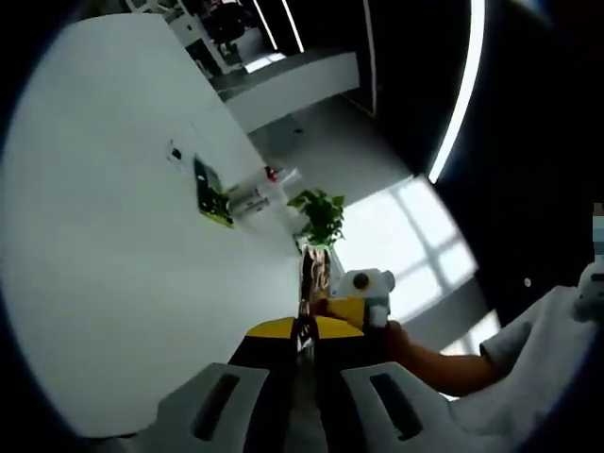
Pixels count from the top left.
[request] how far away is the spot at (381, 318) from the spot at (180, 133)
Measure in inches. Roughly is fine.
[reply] 19 in.
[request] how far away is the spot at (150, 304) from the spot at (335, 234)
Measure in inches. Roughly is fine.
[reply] 45 in.
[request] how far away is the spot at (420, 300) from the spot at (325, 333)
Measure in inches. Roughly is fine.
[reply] 105 in.
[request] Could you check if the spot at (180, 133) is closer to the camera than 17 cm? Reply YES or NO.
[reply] NO.
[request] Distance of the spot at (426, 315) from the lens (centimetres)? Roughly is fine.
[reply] 204 cm.
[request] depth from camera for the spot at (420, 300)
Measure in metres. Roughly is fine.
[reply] 2.13 m.
